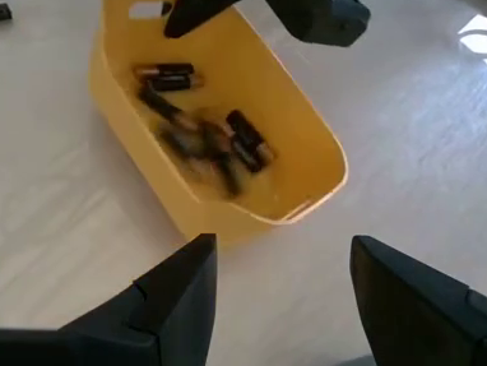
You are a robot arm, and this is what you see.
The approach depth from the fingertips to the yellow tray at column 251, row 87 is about 18.6 cm.
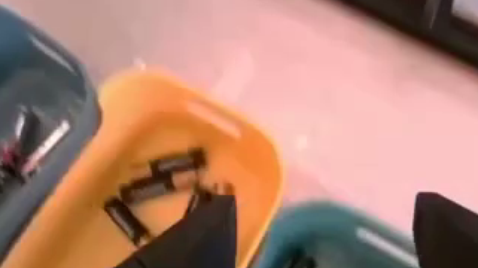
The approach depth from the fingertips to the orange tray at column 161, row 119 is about 15.5 cm.
